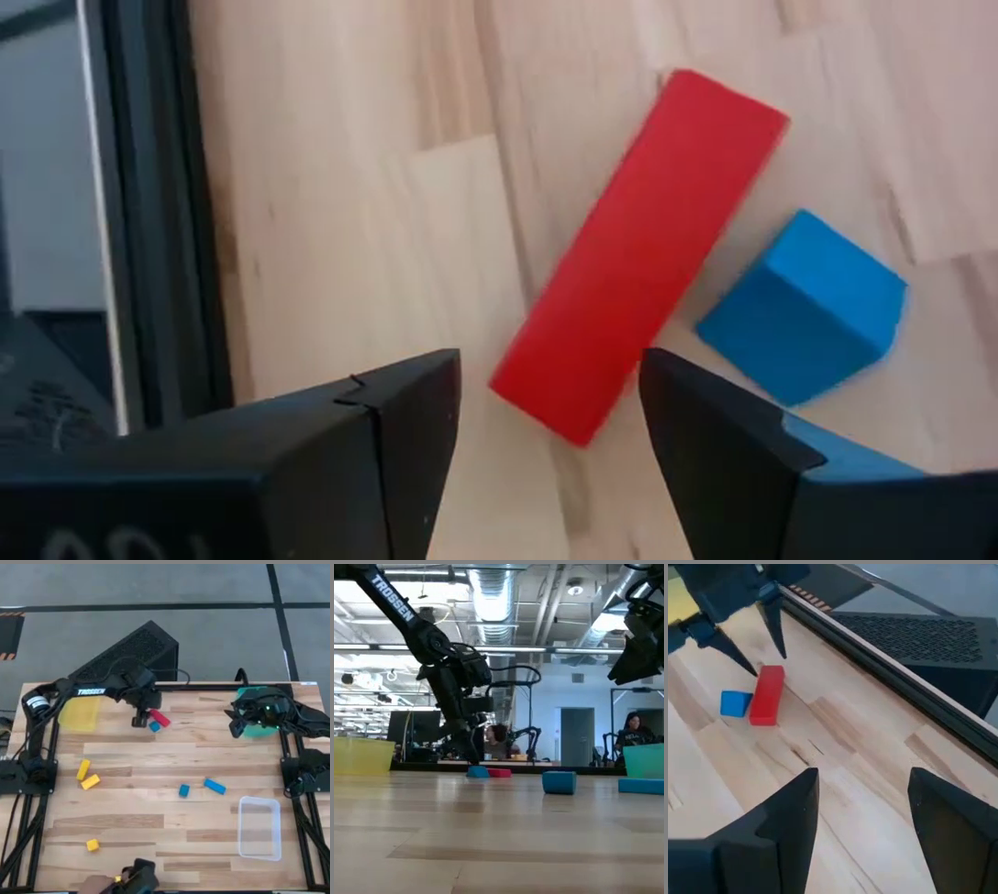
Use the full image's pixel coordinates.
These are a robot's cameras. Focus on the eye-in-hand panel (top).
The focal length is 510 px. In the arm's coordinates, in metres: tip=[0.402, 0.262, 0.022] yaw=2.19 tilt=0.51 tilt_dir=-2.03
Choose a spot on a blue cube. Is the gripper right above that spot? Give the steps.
Blue cube: at (803, 311)
Spot straight below the gripper: (556, 369)
Offset right in the picture ≈ 0.052 m
Offset up in the picture ≈ 0.013 m
Picture right, in the arm's axes = (cos(yaw), sin(yaw)) = (cos(2.19), sin(2.19)) = (-0.580, 0.814)
Picture up, in the arm's axes = (-sin(yaw), cos(yaw)) = (-0.814, -0.580)
Move = offset right × picture right + offset up × picture up = 0.052 × (-0.580, 0.814) + 0.013 × (-0.814, -0.580) = (-0.041, 0.035) m
Target = tip + move = (0.402, 0.262) + (-0.041, 0.035) = (0.361, 0.297) m
Length of the move = √((-0.041)² + 0.035²) = 0.054 m
Lined up (within 0.02 m)? 0.054 ≥ 0.02, so no
